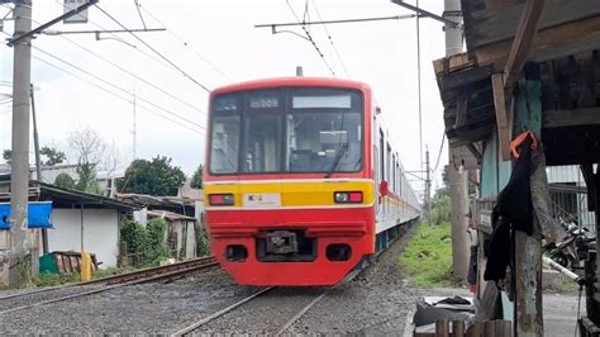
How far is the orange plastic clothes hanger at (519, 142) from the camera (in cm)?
369.7
